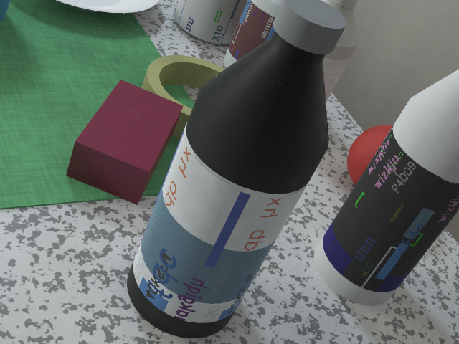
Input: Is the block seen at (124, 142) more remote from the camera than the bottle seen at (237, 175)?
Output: Yes
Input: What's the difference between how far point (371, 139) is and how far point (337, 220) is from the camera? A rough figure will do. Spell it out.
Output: Eight centimetres
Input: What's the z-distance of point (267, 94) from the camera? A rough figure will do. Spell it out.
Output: Twenty-nine centimetres
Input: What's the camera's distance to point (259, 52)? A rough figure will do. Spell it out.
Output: Twenty-nine centimetres
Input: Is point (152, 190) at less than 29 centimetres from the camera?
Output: No
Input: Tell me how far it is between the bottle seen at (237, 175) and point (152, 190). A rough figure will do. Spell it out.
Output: Seventeen centimetres
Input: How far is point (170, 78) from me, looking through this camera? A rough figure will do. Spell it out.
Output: Fifty-seven centimetres
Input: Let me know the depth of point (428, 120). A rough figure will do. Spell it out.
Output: Thirty-seven centimetres
